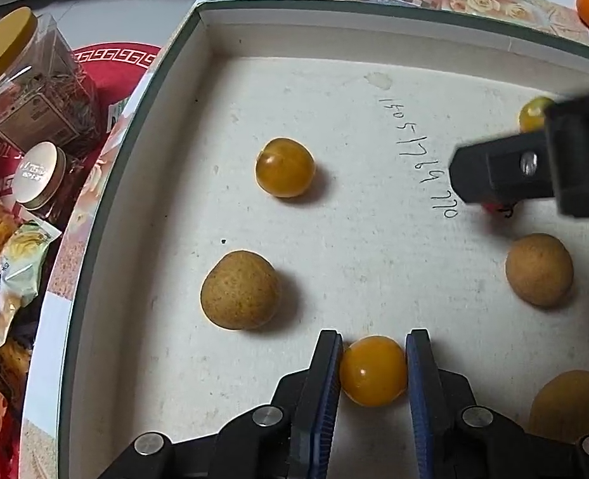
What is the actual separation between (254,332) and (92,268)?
6.1 centimetres

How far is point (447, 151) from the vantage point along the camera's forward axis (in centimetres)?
15.0

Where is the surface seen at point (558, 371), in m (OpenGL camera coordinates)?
(0.094, -0.050, -0.113)

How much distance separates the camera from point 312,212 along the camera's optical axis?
0.15m

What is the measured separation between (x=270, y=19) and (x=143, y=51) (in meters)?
0.42

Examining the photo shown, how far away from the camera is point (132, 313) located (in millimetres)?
141

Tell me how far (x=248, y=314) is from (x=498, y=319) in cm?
8.7

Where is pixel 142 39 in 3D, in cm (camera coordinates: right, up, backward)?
(-49.6, 60.0, -103.4)

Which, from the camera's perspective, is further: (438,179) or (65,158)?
(65,158)

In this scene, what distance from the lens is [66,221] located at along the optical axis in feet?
1.21

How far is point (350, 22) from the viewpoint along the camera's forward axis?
158 millimetres

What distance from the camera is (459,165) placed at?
10.9 centimetres

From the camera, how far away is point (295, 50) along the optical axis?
17.8cm

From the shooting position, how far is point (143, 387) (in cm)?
13.4

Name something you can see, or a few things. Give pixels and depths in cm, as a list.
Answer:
- shallow white box tray [372, 18]: 15.3 cm
- yellow cherry tomato [373, 371]: 10.5 cm

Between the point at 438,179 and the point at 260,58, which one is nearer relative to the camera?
the point at 438,179

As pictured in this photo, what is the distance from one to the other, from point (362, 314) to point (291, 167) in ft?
0.19

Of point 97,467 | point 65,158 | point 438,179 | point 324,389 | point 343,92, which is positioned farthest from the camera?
point 65,158
